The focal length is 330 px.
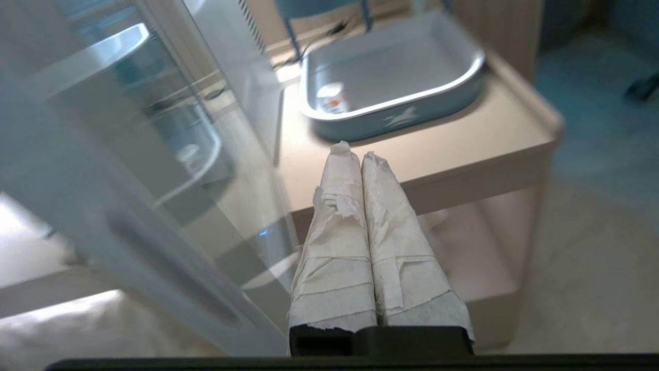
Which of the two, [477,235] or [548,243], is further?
[548,243]

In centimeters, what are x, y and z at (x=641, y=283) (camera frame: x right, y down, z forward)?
(105.2, 32.4, 112.9)

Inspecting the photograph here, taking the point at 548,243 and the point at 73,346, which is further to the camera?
the point at 548,243

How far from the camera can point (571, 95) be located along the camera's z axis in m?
1.68

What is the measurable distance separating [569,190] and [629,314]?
1.642 feet

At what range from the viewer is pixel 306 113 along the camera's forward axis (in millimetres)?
634

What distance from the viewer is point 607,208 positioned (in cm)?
130.8

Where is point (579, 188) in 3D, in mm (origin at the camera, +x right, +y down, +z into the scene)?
(1035, 4, 1388)

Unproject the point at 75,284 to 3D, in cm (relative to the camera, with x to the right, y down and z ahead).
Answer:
(-49.6, 18.8, 64.9)

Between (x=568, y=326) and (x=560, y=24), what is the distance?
183.2 cm

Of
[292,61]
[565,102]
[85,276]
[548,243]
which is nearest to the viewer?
[85,276]

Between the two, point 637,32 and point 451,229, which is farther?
point 637,32

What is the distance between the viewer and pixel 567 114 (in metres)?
1.60

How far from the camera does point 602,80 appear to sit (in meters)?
1.69

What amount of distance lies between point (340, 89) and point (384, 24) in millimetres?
287

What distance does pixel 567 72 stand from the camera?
1784 mm

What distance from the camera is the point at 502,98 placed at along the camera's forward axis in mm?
573

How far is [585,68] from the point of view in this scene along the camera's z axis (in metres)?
1.76

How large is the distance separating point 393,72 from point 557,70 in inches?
61.71

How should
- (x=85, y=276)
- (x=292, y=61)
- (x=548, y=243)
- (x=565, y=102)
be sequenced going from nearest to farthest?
1. (x=85, y=276)
2. (x=292, y=61)
3. (x=548, y=243)
4. (x=565, y=102)

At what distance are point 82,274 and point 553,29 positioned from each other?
257.2cm

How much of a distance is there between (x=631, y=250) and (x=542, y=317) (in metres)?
0.42

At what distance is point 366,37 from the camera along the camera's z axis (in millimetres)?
813
